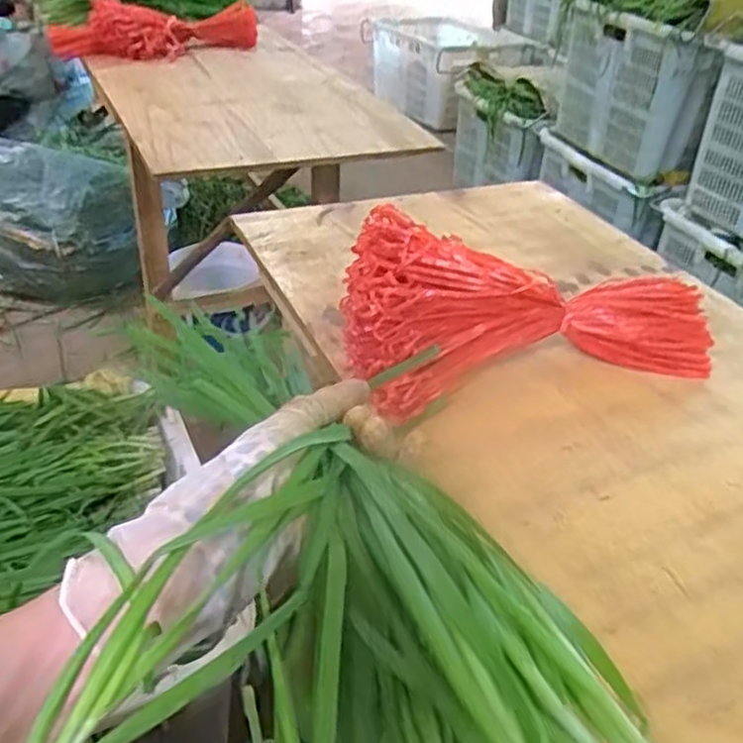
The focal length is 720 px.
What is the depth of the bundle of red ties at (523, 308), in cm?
63.0
